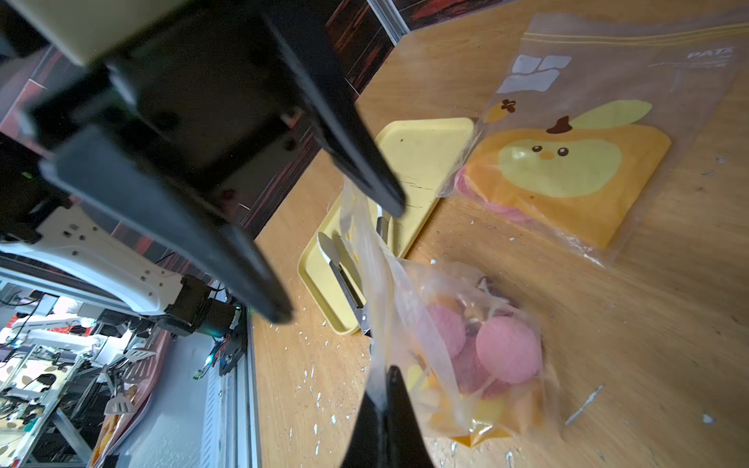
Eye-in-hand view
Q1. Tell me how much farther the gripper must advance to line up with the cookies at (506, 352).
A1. 2.4 in

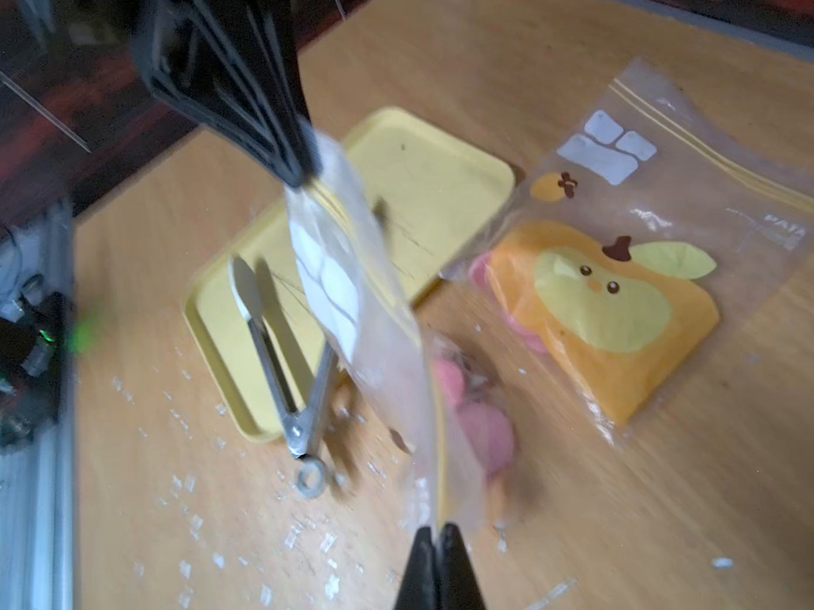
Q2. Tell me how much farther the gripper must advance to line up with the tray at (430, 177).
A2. 13.5 in

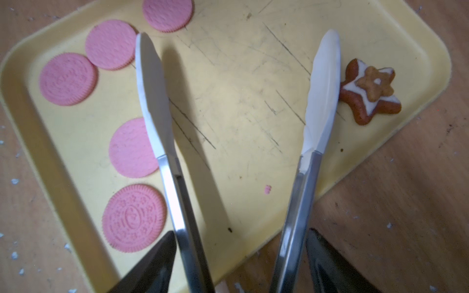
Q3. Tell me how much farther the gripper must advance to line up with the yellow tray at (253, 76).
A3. 3.3 in

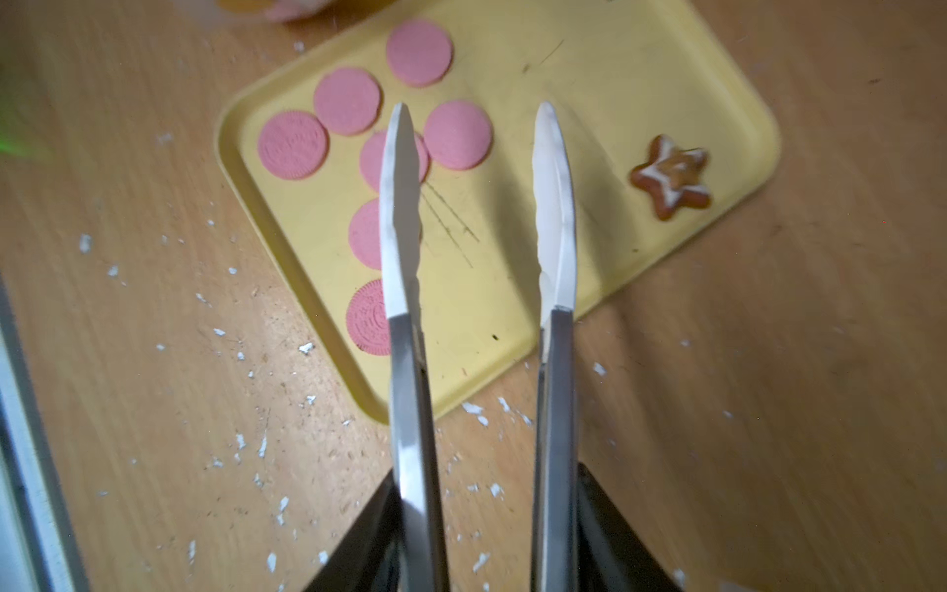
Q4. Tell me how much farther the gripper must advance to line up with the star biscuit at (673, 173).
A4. 5.9 in

